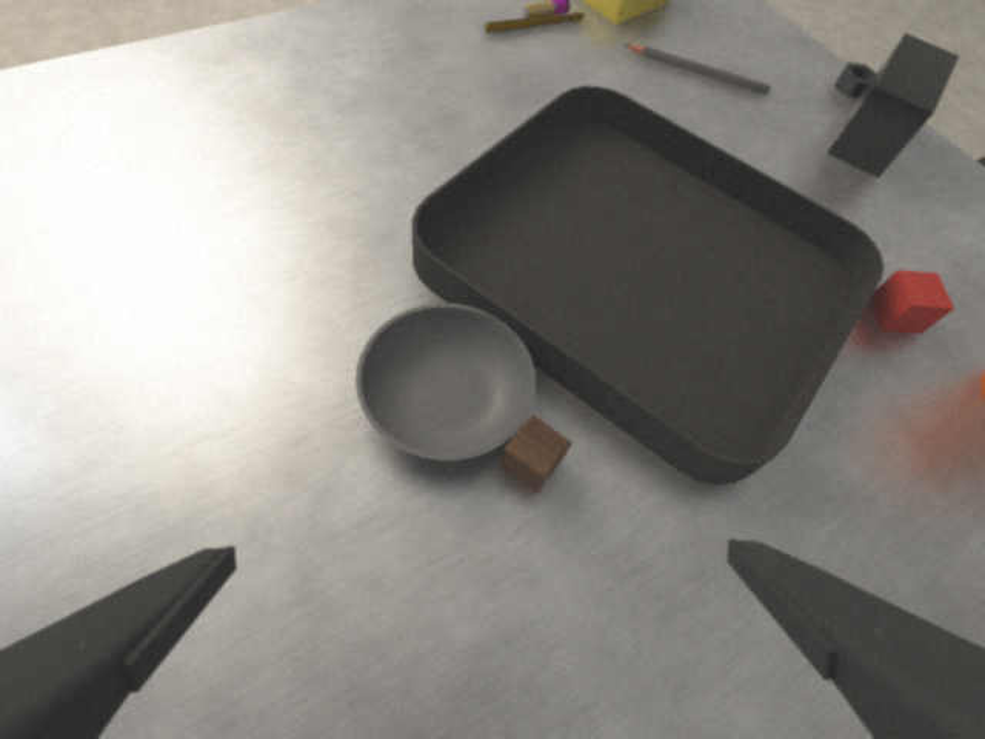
The lateral move that lines the hand up with the tray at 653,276 is 12.9 centimeters to the right.
Relative to the jaws, the side-to-side position of the bowl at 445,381 is 2.3 centimeters to the left.
To touch the cube at 910,302, the robot must shift its gripper 30.3 centimeters to the right, 3.3 centimeters up and 30.1 centimeters forward.
